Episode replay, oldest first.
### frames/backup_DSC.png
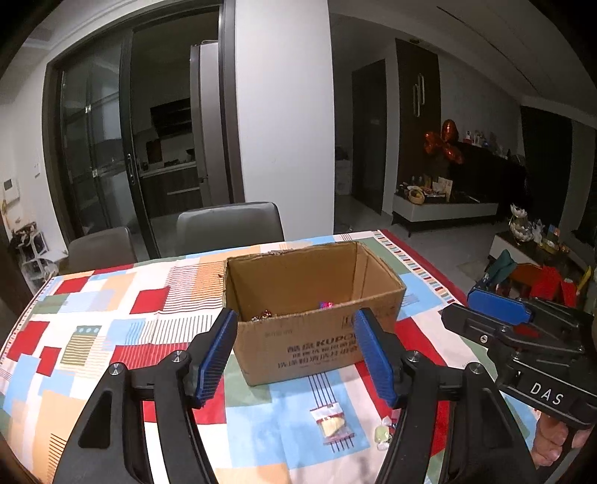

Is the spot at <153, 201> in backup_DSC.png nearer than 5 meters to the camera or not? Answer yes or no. Yes
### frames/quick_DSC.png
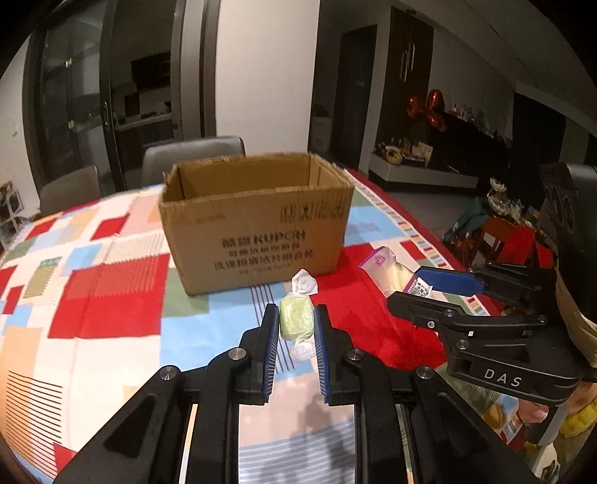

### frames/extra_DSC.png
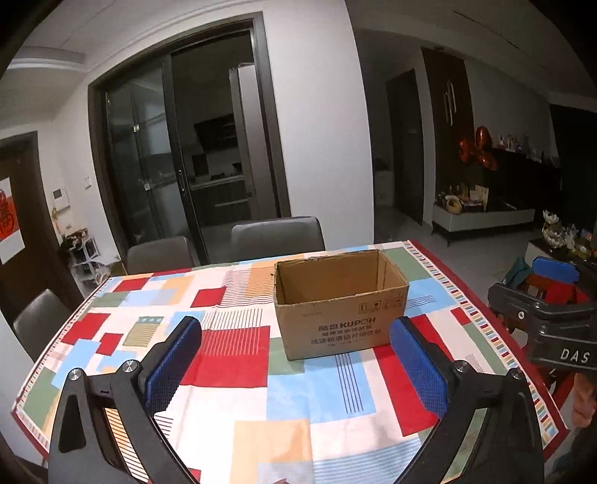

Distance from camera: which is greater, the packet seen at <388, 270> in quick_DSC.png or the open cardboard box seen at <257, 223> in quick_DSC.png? open cardboard box
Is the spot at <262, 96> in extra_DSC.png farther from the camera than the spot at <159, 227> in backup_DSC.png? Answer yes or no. No
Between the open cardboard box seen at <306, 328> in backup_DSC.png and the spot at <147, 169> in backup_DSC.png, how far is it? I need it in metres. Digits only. 4.02
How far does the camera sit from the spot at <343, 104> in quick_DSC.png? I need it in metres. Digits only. 2.79
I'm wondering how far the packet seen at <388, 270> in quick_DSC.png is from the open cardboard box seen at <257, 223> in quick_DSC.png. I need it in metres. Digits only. 0.16
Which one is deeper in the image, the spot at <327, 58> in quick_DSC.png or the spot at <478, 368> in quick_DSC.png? spot at <327, 58> in quick_DSC.png
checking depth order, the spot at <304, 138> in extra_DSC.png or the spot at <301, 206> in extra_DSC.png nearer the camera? spot at <304, 138> in extra_DSC.png
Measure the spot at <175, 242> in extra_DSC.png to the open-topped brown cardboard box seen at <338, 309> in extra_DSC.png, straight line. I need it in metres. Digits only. 0.80
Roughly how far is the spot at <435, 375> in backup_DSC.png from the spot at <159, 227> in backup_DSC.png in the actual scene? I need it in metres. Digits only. 3.43
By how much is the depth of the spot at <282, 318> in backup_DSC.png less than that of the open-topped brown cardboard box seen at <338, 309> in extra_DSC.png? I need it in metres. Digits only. 0.12
